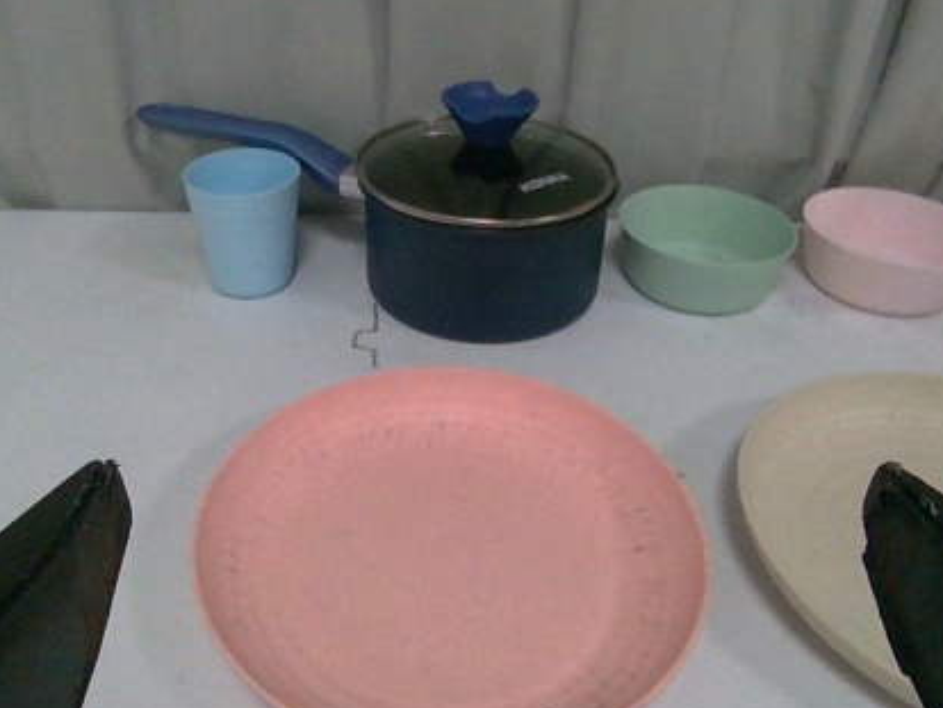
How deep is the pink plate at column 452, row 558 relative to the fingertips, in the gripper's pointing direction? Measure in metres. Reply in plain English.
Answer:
To be level with the pink plate at column 452, row 558, the gripper must still advance 0.230 m.
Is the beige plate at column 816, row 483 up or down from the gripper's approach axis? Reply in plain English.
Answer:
For pointing at the beige plate at column 816, row 483, the required vertical shift in gripper coordinates is down.
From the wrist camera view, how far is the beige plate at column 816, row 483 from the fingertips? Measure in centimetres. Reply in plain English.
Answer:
Distance from the claw tips to the beige plate at column 816, row 483 is estimated at 41.5 cm.
